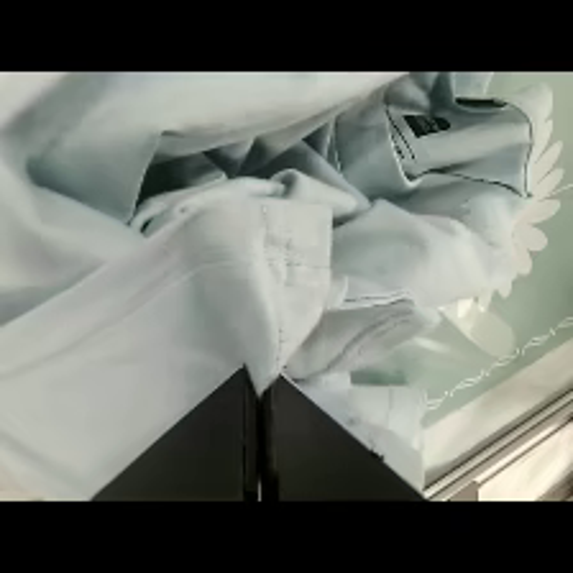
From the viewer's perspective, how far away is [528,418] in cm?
48.3

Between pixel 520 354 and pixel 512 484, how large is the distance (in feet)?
0.440

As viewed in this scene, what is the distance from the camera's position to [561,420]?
51.1 centimetres

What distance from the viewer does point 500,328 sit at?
412 mm

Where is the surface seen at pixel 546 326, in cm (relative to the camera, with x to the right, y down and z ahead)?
(20.2, 2.2, 44.4)

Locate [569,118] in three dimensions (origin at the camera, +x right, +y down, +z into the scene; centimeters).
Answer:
(17.8, -10.5, 36.2)

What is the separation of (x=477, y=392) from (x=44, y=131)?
0.338 meters

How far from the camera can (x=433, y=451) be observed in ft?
1.401

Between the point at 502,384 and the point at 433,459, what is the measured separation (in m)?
0.074

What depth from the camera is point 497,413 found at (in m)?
0.454

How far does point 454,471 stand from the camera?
44.9 centimetres

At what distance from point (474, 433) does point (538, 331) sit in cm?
8.7

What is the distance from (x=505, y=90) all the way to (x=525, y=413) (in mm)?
263

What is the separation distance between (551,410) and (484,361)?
12.3 centimetres

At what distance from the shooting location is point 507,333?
0.420 metres

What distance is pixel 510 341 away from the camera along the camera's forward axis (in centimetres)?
42.5

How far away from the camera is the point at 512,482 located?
505mm

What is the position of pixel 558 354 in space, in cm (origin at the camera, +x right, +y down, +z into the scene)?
(22.3, 4.4, 47.0)
